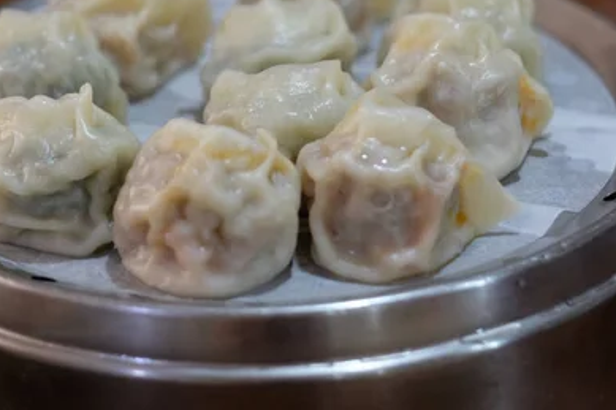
the translucent dumpling wrapper near (395, 192) - width: 53mm
the translucent dumpling wrapper near (395, 192) depth estimate: 415mm
